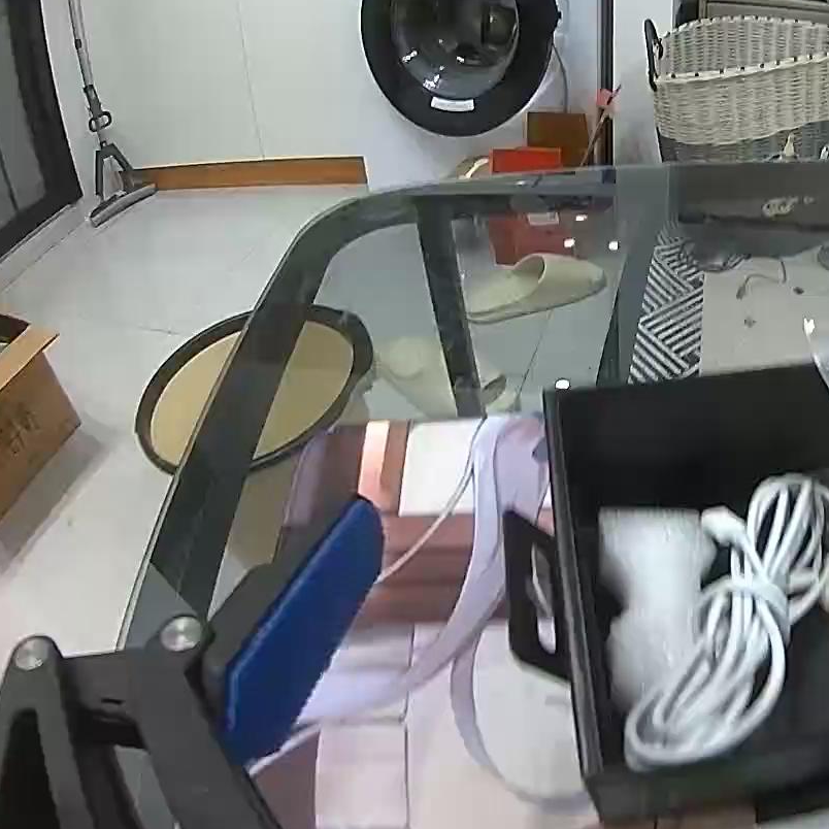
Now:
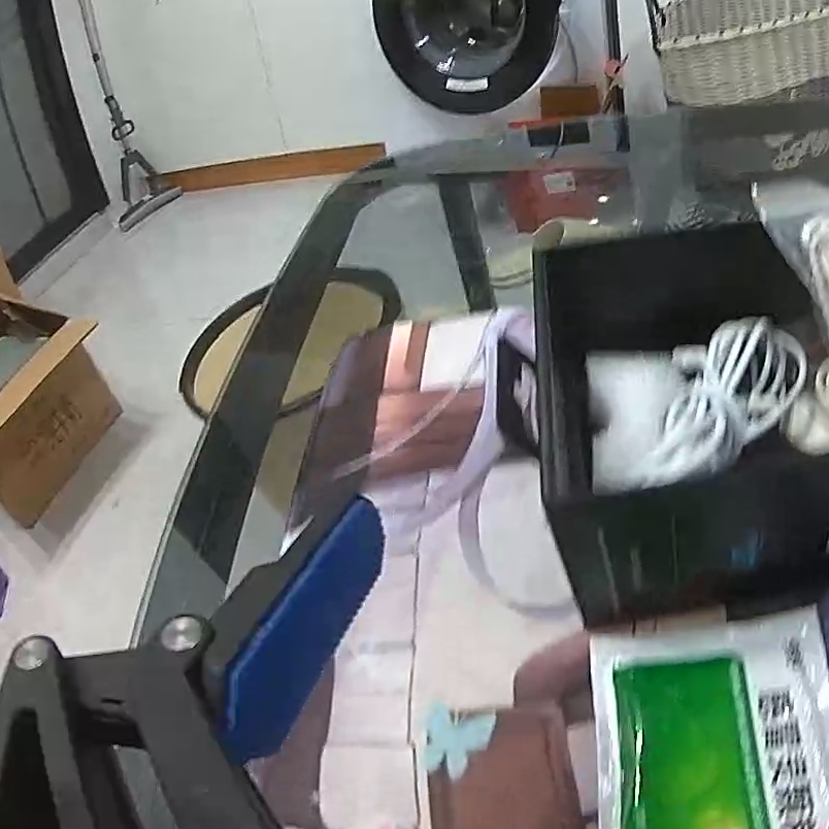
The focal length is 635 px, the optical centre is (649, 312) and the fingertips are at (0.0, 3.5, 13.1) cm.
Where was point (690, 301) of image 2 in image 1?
[718, 442]
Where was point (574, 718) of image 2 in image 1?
out of view
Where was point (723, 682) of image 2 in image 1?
out of view
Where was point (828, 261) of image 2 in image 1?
out of view
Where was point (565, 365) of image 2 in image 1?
[579, 529]
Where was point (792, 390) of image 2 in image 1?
out of view
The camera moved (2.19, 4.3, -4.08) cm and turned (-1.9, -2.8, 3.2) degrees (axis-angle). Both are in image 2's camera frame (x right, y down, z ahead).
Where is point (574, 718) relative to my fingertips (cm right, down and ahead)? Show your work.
In image 1: out of view, so can't triangulate
Estimated depth ≈ 16.1 cm
Right of the camera ≈ -2.2 cm
Down from the camera ≈ 12.2 cm
Offset = (right, down, depth) − fingertips = (-2.2, 12.2, 16.1) − (0.0, 3.5, 13.1) = (-2.2, 8.7, 3.0) cm
Between the fingers? no
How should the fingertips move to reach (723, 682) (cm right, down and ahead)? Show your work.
In image 1: out of view, so can't triangulate
Estimated depth ≈ 16.5 cm
Right of the camera ≈ 2.2 cm
Down from the camera ≈ 11.0 cm
Offset = (right, down, depth) − fingertips = (2.2, 11.0, 16.5) − (0.0, 3.5, 13.1) = (2.2, 7.5, 3.4) cm
Between the fingers? no
